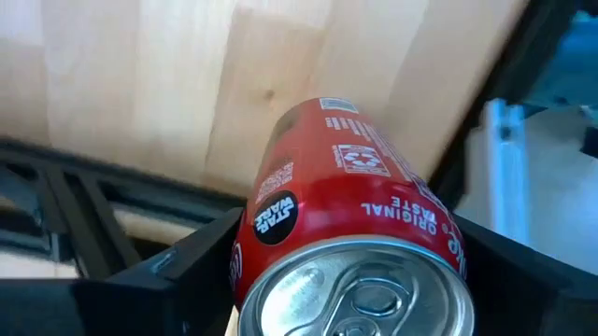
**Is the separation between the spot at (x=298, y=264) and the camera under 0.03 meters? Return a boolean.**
false

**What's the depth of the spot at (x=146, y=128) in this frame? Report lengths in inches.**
About 7.1 inches from the camera.

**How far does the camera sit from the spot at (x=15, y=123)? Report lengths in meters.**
Its depth is about 0.179 meters.

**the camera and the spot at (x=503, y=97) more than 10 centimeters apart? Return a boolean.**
true

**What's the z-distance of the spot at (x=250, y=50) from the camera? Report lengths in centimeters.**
Close to 16.2 centimeters.

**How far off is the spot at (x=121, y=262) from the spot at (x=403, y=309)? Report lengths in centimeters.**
12.0 centimeters or so.

